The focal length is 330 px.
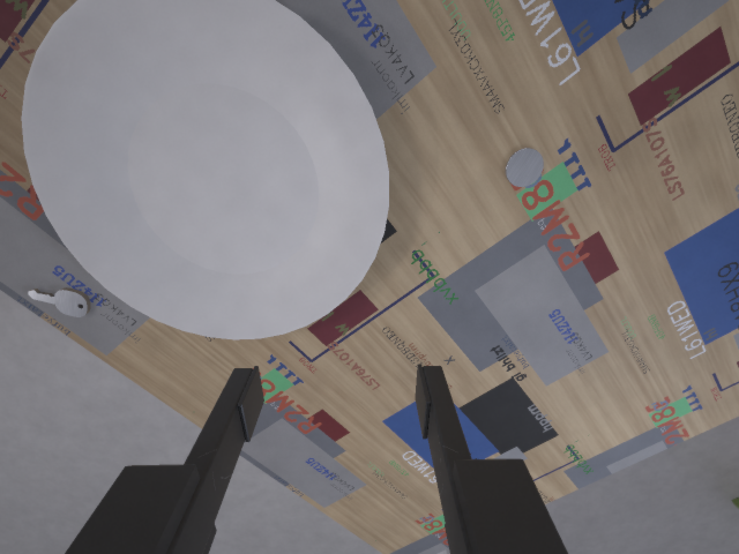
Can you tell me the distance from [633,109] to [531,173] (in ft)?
0.228

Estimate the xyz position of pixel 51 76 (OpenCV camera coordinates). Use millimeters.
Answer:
(-169, -107, 178)

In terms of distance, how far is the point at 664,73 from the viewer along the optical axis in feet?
0.664

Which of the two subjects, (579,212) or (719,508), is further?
(719,508)

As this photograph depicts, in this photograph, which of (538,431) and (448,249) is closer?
(448,249)

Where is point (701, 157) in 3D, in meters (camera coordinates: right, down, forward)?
(0.222, -0.080, 0.224)

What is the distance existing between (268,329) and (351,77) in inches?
6.81

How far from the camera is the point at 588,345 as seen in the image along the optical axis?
286mm

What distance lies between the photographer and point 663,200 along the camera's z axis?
23.5 cm

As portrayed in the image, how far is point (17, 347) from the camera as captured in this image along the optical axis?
128.7 centimetres

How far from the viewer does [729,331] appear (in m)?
0.284

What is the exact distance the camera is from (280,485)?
1.664 metres

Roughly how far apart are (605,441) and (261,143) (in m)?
0.413

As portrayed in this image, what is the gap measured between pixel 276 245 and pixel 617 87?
23.9 cm

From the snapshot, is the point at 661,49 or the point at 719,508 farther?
the point at 719,508

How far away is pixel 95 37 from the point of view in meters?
0.173

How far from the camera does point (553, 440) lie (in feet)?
1.094
